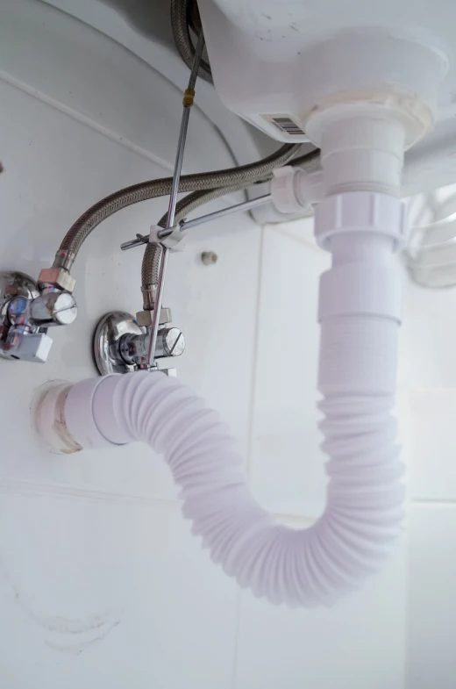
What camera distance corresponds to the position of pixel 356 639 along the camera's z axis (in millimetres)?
1002

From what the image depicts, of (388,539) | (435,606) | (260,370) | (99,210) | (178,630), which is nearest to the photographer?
(388,539)

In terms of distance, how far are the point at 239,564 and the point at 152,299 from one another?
0.28 meters

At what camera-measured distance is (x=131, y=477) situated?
0.72 m

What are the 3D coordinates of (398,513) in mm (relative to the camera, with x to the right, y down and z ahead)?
(124, 122, 467)

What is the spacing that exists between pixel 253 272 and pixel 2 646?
0.55 m

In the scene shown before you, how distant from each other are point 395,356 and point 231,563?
203 millimetres

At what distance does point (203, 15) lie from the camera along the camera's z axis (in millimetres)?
588

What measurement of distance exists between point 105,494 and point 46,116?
40 cm

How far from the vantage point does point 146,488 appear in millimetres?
732

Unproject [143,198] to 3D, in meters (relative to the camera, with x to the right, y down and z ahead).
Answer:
(-0.09, -0.15, 0.66)

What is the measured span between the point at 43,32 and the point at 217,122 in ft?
0.79

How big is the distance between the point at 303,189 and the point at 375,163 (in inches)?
3.8

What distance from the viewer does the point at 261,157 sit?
85 cm

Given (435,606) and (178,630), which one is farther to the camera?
(435,606)

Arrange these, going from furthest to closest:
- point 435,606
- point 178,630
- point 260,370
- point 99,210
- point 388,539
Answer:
point 435,606 → point 260,370 → point 178,630 → point 99,210 → point 388,539

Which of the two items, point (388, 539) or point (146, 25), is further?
point (146, 25)

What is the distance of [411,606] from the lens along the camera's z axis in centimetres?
109

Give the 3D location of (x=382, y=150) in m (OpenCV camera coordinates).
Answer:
(0.12, -0.15, 0.51)

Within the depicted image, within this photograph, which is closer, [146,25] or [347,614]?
[146,25]

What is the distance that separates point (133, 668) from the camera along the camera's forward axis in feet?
2.31

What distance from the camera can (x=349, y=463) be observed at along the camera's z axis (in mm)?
465

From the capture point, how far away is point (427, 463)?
1121 mm
